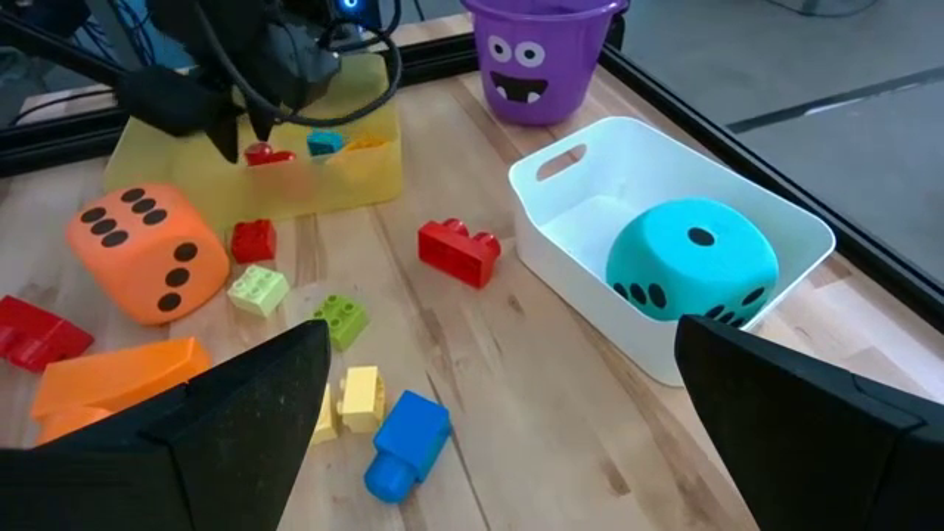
From the fingertips, the distance to the yellow tray @ (x=348, y=179) comes to 360 mm.
From the fingertips, the distance to the teal die @ (x=693, y=258) comes to 223 mm.
From the fingertips, the distance to the white tray @ (x=637, y=170) comes to 366 mm.
From the fingertips, the distance to the small blue block @ (x=410, y=437) comes to 196 mm.
